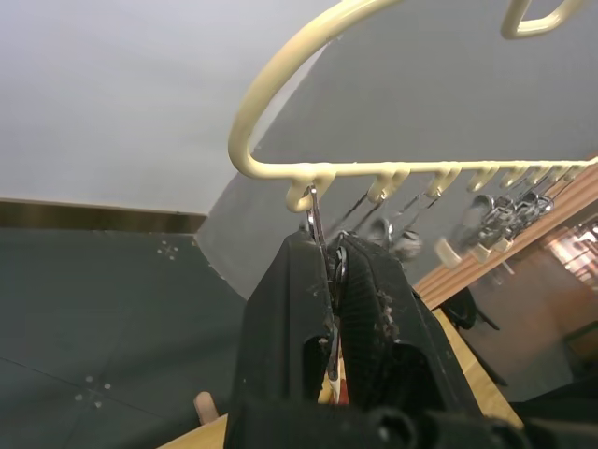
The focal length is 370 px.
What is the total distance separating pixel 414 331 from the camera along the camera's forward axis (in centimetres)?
6.5

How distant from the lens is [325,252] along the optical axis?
0.291 feet

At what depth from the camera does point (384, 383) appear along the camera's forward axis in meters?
0.065

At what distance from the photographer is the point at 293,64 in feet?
0.270

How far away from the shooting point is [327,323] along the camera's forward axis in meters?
0.066

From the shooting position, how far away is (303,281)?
73mm

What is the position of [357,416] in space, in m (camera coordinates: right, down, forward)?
(0.009, 0.029, 0.054)

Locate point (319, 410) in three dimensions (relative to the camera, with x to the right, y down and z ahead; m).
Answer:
(0.003, 0.028, 0.054)

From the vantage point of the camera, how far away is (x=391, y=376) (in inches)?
2.54

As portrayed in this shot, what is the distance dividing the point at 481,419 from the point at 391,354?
0.016 metres

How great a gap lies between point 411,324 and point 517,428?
21 mm

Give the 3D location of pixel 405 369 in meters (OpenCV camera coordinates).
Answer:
(0.019, 0.026, 0.064)

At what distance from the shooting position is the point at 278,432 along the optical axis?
5.1cm

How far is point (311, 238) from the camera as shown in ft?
0.293
